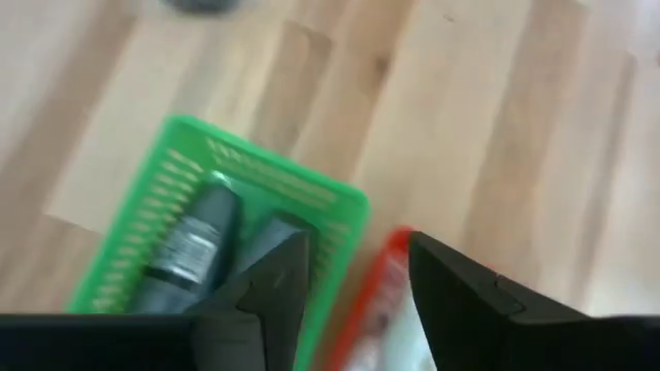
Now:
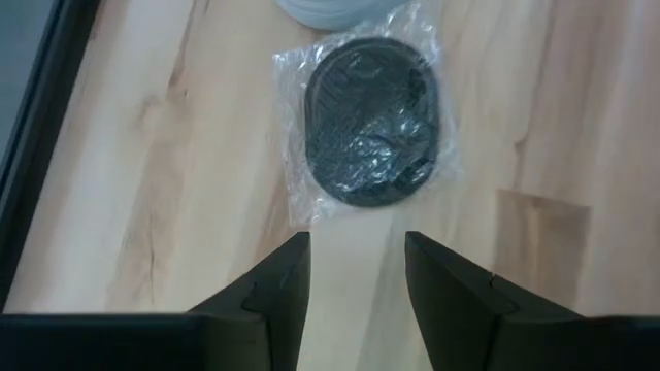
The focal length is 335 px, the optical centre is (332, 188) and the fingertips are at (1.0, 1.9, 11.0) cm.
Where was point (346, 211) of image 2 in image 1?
[171, 13]
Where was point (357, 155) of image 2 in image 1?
out of view
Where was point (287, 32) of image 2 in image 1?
out of view
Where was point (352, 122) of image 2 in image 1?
out of view
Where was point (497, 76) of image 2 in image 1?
out of view
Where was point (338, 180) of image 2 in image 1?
out of view
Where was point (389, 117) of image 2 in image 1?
out of view
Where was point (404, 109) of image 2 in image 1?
out of view
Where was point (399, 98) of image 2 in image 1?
out of view
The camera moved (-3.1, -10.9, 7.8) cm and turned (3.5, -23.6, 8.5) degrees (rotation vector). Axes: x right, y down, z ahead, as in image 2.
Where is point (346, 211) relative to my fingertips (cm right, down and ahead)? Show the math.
Match in image 1: (171, 13)
Lens distortion: small
Without the rotation = (171, 13) rotated by (-3.5, 23.6, -8.5) degrees = (303, 68)
Disparity in y = 68 − 211 = -143 px
Pixels from centre = 68 − 188 = -120 px
Depth = (focal length × move down − pixels from centre × move ahead) ÷ disparity = (335 × (-10.9) − (-120) × 7.8) ÷ (-143) = (-3651.5 − (-936)) ÷ (-143) = -2715.5 ÷ (-143) = 19.0 cm
Right of the camera = (x − centre x) × depth ÷ focal length = (346 − 332) × 19.0 ÷ 335 = 0.8 cm
Down from the camera = (y − centre y) × depth ÷ focal length = (211 − 188) × 19.0 ÷ 335 = 1.3 cm
From the fingertips = (right, down, depth) − fingertips = (0.8, 1.3, 19.0) − (1.0, 1.9, 11.0) = (-0.2, -0.6, 8.0) cm
Between the fingers? no
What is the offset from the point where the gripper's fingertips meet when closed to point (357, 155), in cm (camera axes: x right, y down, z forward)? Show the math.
Match in image 1: out of view, so can't triangulate
Depth by eye ≈ 17.8 cm
Right of the camera = (x − centre x) × depth ÷ focal length = (357 − 332) × 17.8 ÷ 335 = 1.3 cm
Down from the camera = (y − centre y) × depth ÷ focal length = (155 − 188) × 17.8 ÷ 335 = -1.8 cm
From the fingertips = (right, down, depth) − fingertips = (1.3, -1.8, 17.8) − (1.0, 1.9, 11.0) = (0.3, -3.7, 6.8) cm
Between the fingers? no
